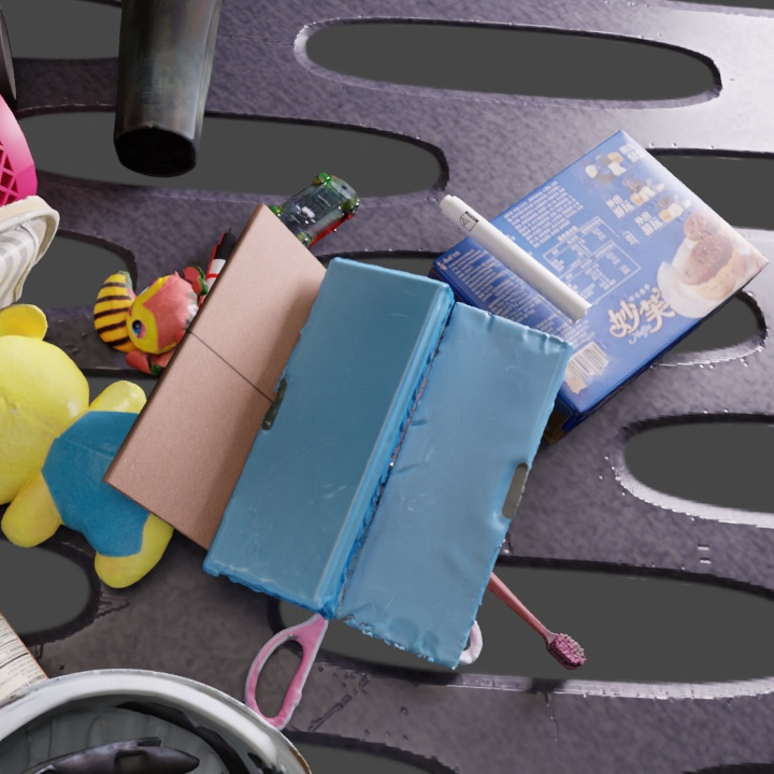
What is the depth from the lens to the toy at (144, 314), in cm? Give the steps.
Edges: (193, 266), (136, 369)
Actual size parallel to the image plane: about 8.6 cm
Apparent size = sqrt((193 - 136)^2 + (369 - 266)^2) = 118 px
Focal length: about 990 px
Depth = focal length * actual size / apparent size = 990 * 8.6 / 118 = 72.2 cm
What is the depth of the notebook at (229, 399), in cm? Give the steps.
Edges: (306, 246), (155, 515)
Actual size parallel to the image plane: about 20.8 cm
Apparent size = sqrt((306 - 155)^2 + (515 - 246)^2) = 308 px
Depth = focal length * actual size / apparent size = 990 * 20.8 / 308 = 66.9 cm
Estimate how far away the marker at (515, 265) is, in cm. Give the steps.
Edges: (440, 198), (585, 315)
Actual size parallel to the image plane: about 13.3 cm
Apparent size = sqrt((585 - 440)^2 + (315 - 198)^2) = 186 px
Depth = focal length * actual size / apparent size = 990 * 13.3 / 186 = 70.8 cm
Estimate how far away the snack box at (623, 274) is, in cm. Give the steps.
Edges: (546, 437), (767, 259)
Actual size parallel to the image plane: about 21.7 cm
Apparent size = sqrt((767 - 546)^2 + (437 - 259)^2) = 284 px
Depth = focal length * actual size / apparent size = 990 * 21.7 / 284 = 75.6 cm
